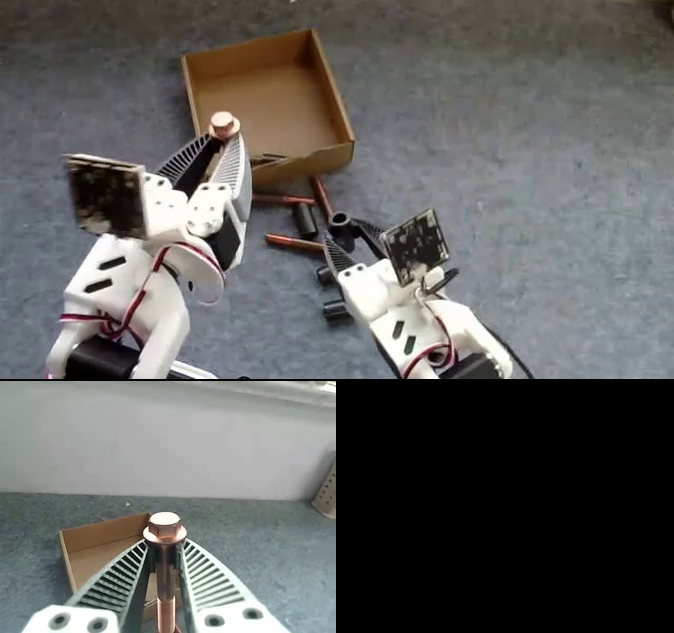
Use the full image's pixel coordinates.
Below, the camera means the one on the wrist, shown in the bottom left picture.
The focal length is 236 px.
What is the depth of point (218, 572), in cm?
9.8
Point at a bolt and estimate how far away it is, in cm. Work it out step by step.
Position in the image: (164, 530)
Endpoints: (148, 527), (180, 523)
Span in pixels = √((180 − 148)² + (527 − 523)²) = 32 px
True span ≈ 1.7 cm
Distance = focal length × true span ÷ span in pixels = 236 × 1.7 ÷ 32 = 12.5 cm
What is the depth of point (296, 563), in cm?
45.4
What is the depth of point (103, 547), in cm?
39.6
